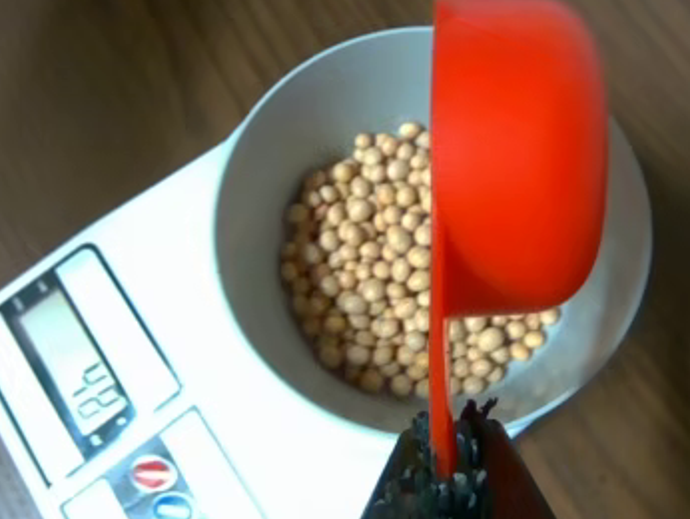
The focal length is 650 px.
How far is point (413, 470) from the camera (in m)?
0.084
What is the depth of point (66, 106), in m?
0.279
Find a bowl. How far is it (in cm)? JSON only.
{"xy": [357, 88], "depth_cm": 20.5}
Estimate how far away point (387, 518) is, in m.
0.072
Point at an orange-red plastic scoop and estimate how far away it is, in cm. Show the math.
Pixel: (517, 88)
Opposite edges: (434, 234), (599, 235)
Size in the image = sqrt((599 - 434)^2 + (235 - 234)^2) = 165 px
Actual size ≈ 2.6 cm
Distance from the camera = focal length * actual size / size in the image = 650 * 2.6 / 165 = 10.2 cm
